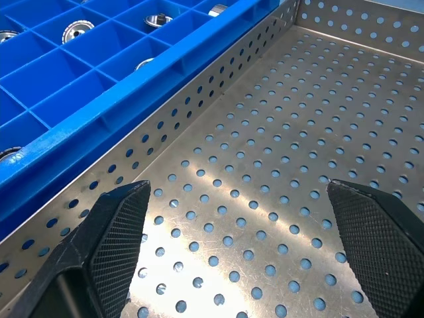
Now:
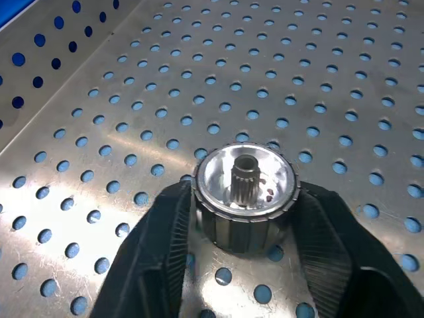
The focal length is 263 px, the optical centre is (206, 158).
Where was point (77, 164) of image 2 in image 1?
[197, 189]
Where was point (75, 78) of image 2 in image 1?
[196, 124]
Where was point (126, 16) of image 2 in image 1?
[234, 82]
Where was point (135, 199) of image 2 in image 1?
[235, 222]
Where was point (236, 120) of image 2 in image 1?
[307, 183]
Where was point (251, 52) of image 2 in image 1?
[324, 132]
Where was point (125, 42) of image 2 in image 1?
[232, 103]
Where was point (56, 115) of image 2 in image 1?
[183, 150]
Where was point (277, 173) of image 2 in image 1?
hidden
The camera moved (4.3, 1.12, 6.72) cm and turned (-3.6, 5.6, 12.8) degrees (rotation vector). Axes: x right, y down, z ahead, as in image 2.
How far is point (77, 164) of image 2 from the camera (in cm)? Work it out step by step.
Same point in image 1: (197, 189)
Lens distortion: small
Without the rotation = (197, 189) rotated by (3.6, -5.6, -12.8) degrees = (177, 177)
Parallax in x = 177 - 77 = 100 px
Pixels from centre = 177 - 206 = -29 px
Depth = (focal length * move right - pixels from centre * move ahead) / parallax = (263 * 4.3 - (-29) * 6.72) / 100 = (1130.9 - (-194.88)) / 100 = 1325.78 / 100 = 13.3 cm
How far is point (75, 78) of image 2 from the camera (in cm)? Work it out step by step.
Same point in image 1: (196, 124)
Lens distortion: small
Without the rotation = (196, 124) rotated by (3.6, -5.6, -12.8) degrees = (161, 113)
Parallax in x = 161 - 75 = 86 px
Pixels from centre = 161 - 206 = -45 px
Depth = (focal length * move right - pixels from centre * move ahead) / parallax = (263 * 4.3 - (-45) * 6.72) / 86 = (1130.9 - (-302.4)) / 86 = 1433.3 / 86 = 16.7 cm
